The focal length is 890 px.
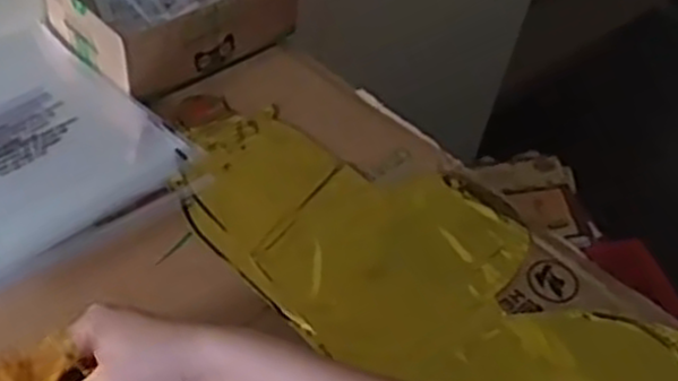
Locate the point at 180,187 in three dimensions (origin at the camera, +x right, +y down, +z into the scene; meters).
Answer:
(-0.123, -0.002, 0.683)

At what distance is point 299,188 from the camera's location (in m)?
0.714

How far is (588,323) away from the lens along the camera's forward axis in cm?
65.8

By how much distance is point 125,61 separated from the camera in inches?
28.00

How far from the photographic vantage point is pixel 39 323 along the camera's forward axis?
57.6 centimetres

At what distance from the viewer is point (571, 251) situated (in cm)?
71.6

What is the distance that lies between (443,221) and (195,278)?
0.660 ft

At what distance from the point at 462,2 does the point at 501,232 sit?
0.801 meters

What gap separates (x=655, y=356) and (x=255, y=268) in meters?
0.298

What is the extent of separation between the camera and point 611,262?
1132 mm

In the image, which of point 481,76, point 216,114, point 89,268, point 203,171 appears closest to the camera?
point 89,268

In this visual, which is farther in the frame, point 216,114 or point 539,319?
point 216,114

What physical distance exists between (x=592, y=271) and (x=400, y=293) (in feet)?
0.530

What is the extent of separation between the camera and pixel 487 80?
5.062ft

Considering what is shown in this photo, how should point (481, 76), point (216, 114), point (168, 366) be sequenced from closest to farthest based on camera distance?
point (168, 366), point (216, 114), point (481, 76)

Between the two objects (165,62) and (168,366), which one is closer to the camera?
(168,366)

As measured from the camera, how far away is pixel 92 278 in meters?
0.610

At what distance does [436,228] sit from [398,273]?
0.172ft

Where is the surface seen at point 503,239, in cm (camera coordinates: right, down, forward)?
(12.8, 3.9, 70.7)

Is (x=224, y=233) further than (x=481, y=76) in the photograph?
No

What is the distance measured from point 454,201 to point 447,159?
1.89 inches

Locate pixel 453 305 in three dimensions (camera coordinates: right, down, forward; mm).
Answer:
(84, 86, 659)

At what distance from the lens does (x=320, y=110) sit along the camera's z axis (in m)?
0.773
